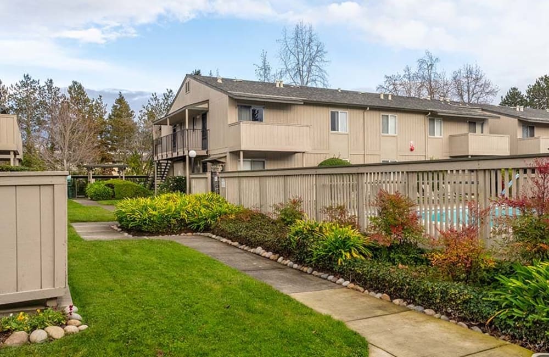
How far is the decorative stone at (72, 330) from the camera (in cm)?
412.5
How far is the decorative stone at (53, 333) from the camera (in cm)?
403.1
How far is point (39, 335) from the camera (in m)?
3.928
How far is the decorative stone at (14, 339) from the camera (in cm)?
387.1
